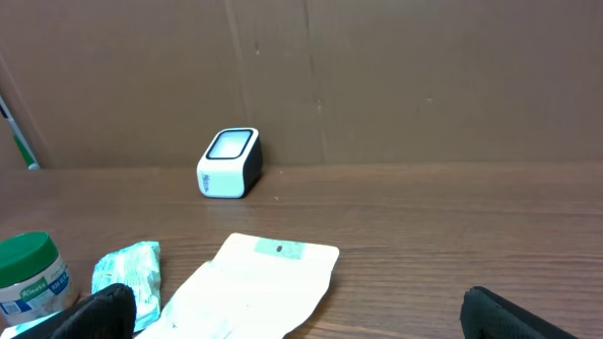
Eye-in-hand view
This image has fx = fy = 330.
| the teal packet @ 129,267 left/right of gripper | Left. |
| left/right shift for the green-lidded jar @ 29,288 | Left by 278 millimeters. |
| axial distance tip to the green-lidded jar @ 29,288 | 179 millimeters. |
| forward gap from the gripper tips along the gripper's axis to the teal packet @ 129,267 | 226 millimeters. |
